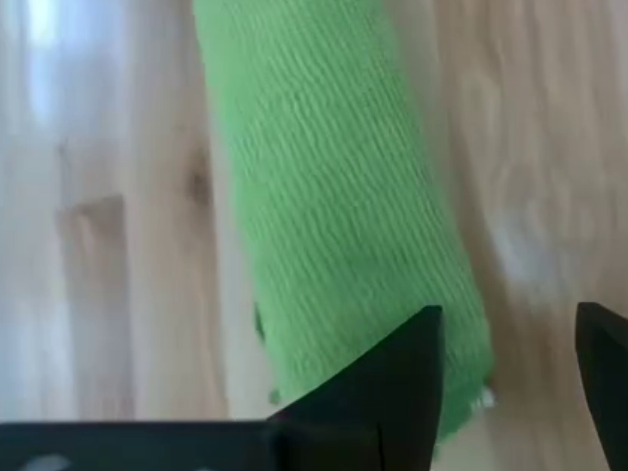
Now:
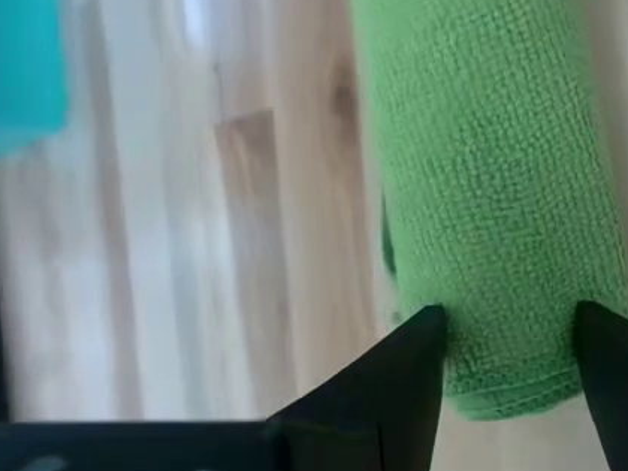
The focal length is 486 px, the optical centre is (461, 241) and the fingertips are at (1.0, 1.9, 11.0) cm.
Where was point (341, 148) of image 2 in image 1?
[196, 229]
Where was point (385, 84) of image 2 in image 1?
[243, 158]
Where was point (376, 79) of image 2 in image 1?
[233, 155]
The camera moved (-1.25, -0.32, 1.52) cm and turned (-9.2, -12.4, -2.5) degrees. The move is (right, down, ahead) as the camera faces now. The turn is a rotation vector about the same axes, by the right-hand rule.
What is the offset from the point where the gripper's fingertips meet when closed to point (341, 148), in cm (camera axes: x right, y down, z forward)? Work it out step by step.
Same point in image 1: (196, 229)
Lens distortion: small, but the parallax is too slight for a reliable depth
Estimated depth: about 15.6 cm
Right of the camera = (x - centre x) * depth / focal length = (341 - 461) * 15.6 / 486 = -3.9 cm
Down from the camera = (y - centre y) * depth / focal length = (148 - 241) * 15.6 / 486 = -3.0 cm
Offset = (right, down, depth) - fingertips = (-3.9, -3.0, 15.6) - (1.0, 1.9, 11.0) = (-4.9, -4.9, 4.6) cm
If I closed now, would that point be between the fingertips? no
